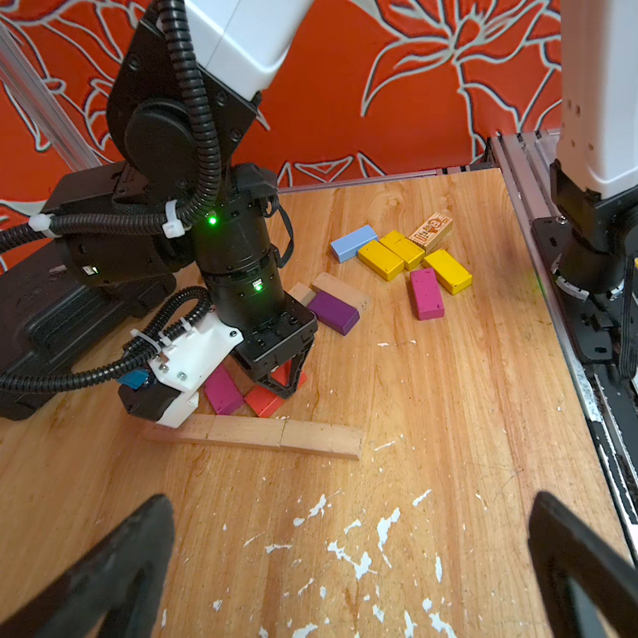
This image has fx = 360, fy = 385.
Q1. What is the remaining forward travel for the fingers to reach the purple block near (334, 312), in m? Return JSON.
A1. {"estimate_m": 0.311}

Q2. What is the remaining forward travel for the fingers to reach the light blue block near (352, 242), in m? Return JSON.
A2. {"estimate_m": 0.409}

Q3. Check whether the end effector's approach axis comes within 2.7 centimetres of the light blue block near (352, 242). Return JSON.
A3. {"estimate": false}

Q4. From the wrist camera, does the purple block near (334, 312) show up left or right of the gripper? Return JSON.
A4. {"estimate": "left"}

